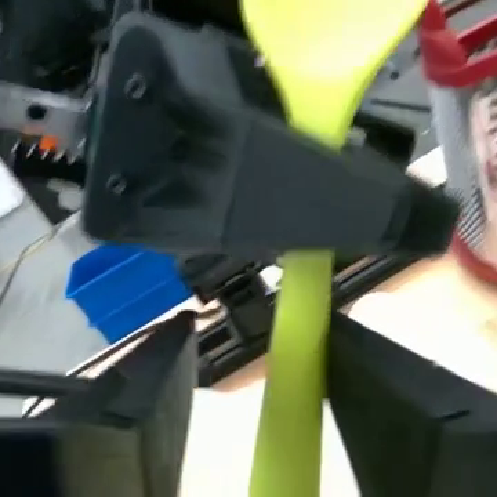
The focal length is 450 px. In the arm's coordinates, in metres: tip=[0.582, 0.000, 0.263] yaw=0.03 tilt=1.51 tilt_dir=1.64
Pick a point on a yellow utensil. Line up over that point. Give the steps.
Yellow utensil: pixel (327, 40)
Where the gripper would land: (254, 327)
Gap right in the image: about 0.043 m
Gap up in the image: about 0.011 m
Image right, in the arm's axes = (cos(yaw), sin(yaw)) = (cos(0.03), sin(0.03)) = (1.000, 0.030)
Image up, in the arm's axes = (-sin(yaw), cos(yaw)) = (-0.030, 1.000)
Move = gap right * image right + gap up * image up = 0.043 * (1.000, 0.030) + 0.011 * (-0.030, 1.000) = (0.043, 0.012) m
Target = tip + move = (0.582, 0.000) + (0.043, 0.012) = (0.625, 0.012) m
Length of the move = sqrt(0.043^2 + 0.012^2) = 0.045 m
Already lined up (within 0.02 m)? 0.045 >= 0.02, so no
